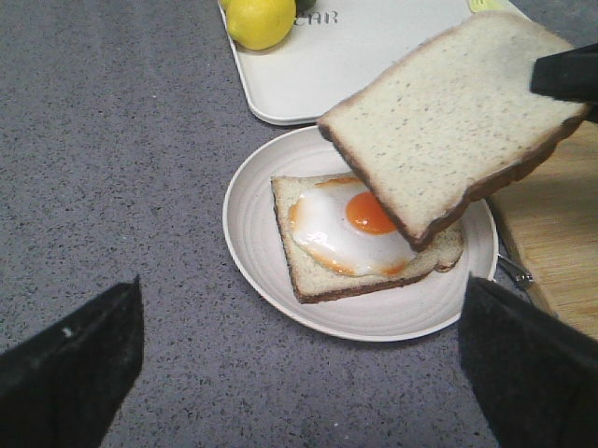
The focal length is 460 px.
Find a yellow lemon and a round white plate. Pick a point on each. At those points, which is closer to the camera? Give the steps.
Yellow lemon: at (258, 23), depth ~ 47.4 cm
Round white plate: at (409, 312), depth ~ 30.9 cm
Compare the depths: 30.9 < 47.4
Closer: round white plate
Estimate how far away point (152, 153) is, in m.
0.40
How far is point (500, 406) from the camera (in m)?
0.09
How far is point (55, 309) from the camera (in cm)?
29.8
